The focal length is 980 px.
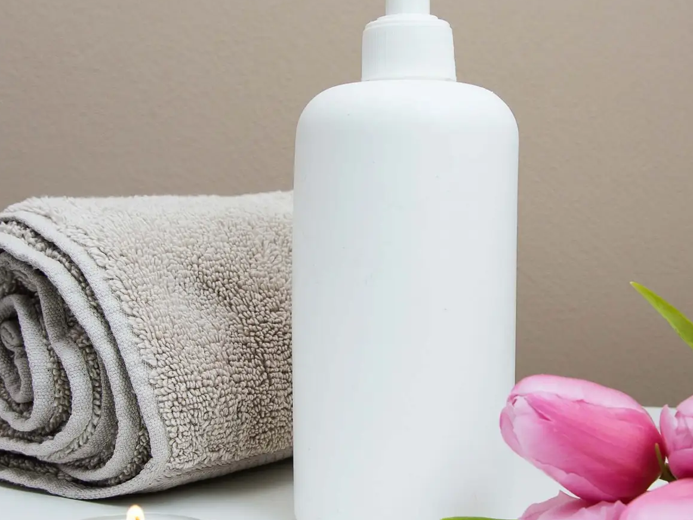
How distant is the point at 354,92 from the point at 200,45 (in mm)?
488

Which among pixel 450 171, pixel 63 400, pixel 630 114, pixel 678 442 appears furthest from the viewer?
pixel 630 114

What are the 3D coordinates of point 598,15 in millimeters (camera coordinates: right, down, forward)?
(216, -208, 838)

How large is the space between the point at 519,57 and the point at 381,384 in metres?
0.51

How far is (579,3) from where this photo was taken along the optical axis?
84 centimetres

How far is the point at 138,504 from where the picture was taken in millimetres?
500

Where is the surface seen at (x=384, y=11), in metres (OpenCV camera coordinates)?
(0.03, -0.22, 0.86)

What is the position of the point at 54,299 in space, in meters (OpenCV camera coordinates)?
(-0.14, 0.02, 0.49)

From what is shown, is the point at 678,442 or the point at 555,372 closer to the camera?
the point at 678,442

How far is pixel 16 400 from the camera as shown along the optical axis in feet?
1.66

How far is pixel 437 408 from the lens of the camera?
1.34 feet

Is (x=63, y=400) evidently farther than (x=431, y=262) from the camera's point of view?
Yes

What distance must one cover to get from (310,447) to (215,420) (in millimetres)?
71

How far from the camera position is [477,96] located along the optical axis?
0.42 m

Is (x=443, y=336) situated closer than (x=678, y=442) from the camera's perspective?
No

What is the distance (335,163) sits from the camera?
416 millimetres

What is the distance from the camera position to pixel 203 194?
2.87ft

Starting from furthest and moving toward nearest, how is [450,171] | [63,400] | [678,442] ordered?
[63,400]
[450,171]
[678,442]

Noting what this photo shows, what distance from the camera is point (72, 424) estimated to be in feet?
1.56

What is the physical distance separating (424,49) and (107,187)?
523 mm

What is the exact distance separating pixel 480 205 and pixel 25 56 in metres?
0.60

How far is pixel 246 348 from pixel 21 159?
1.55 feet

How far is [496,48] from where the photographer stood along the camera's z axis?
2.77ft
